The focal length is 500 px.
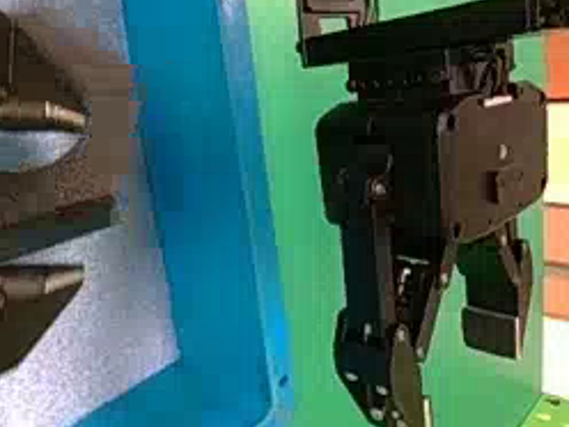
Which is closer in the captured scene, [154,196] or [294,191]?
[154,196]

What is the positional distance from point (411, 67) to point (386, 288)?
0.075 meters

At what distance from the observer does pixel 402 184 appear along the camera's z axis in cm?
16.1

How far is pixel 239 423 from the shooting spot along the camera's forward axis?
303 mm

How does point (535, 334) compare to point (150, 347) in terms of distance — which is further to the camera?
point (535, 334)

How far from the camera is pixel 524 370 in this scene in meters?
0.909

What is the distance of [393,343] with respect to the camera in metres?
0.164

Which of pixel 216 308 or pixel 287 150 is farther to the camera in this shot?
pixel 287 150

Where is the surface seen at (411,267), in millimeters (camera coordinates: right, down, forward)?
(45, 19, 177)

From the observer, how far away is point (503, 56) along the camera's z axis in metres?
0.172

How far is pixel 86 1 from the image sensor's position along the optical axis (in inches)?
11.46

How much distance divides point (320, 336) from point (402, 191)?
1.161 feet

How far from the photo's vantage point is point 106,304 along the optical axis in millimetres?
322

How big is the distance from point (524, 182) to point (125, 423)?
26.9 centimetres

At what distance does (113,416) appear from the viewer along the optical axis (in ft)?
1.043

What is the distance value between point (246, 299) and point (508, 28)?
0.205 metres

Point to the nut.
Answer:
(56, 187)

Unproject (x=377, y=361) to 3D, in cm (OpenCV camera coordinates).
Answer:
(3.1, 5.0, 16.7)
